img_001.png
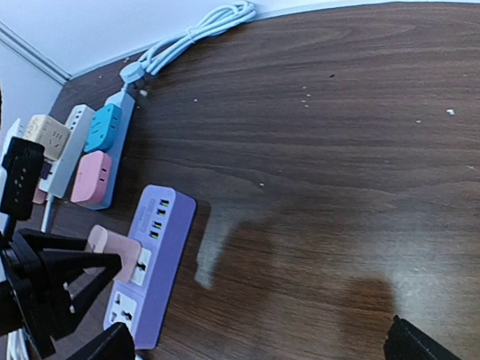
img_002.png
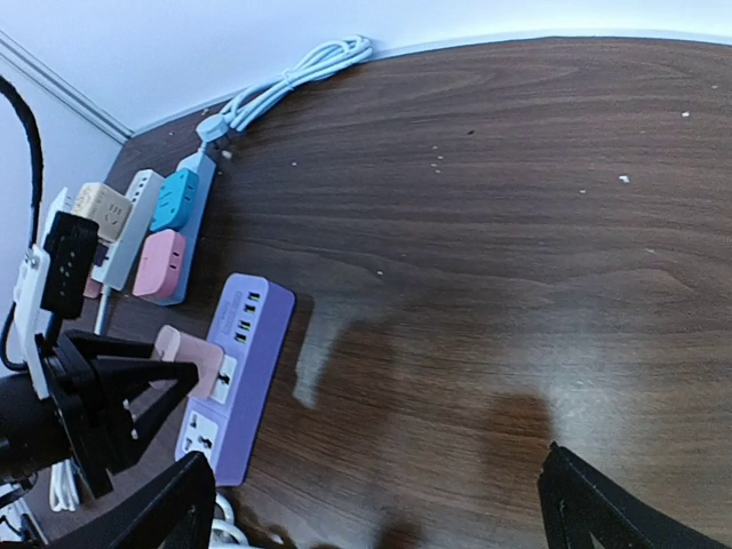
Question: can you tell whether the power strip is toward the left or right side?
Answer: left

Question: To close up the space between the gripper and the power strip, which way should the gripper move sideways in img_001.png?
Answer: left

